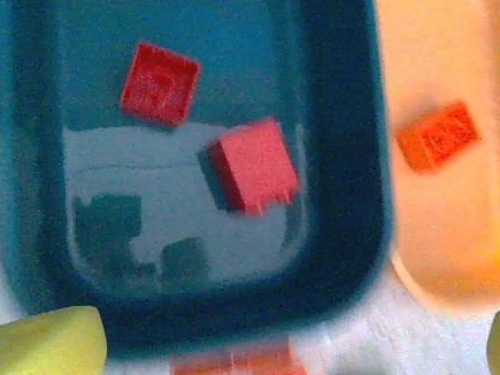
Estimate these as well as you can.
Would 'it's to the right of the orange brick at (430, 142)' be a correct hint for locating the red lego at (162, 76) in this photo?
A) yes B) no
B) no
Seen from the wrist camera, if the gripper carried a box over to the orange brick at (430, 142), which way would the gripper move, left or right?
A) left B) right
B) right
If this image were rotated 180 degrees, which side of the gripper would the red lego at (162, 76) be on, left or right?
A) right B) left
A) right
